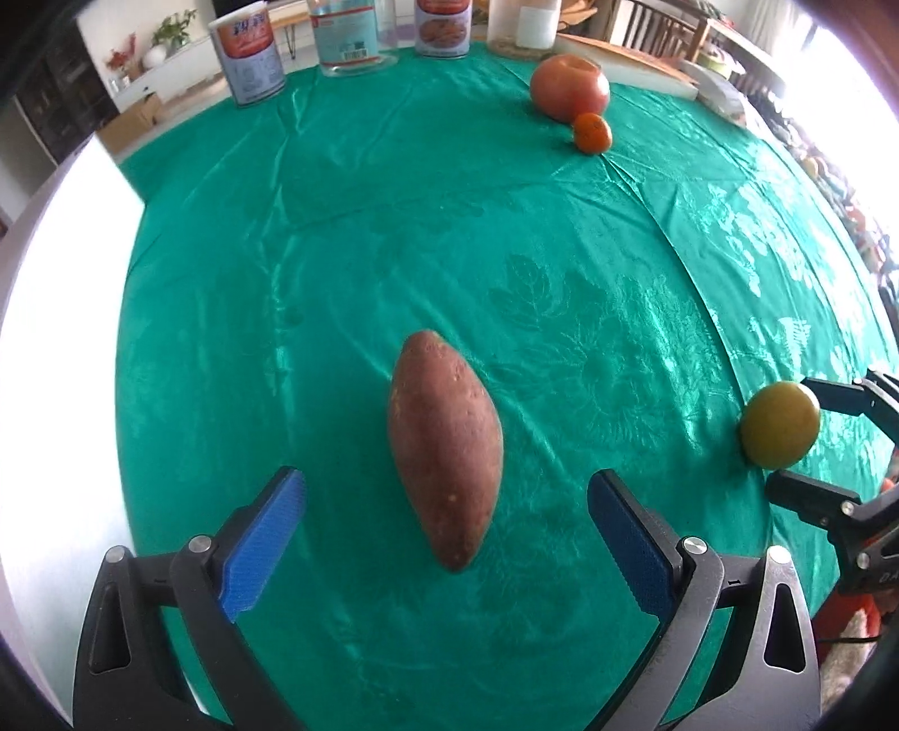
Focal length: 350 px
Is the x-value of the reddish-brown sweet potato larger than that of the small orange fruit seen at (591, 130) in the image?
No.
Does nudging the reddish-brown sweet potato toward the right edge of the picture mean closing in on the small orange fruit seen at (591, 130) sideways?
Yes.
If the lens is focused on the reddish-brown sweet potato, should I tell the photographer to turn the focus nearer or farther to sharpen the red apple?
Farther.
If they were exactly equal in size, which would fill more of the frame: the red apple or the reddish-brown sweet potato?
The reddish-brown sweet potato.
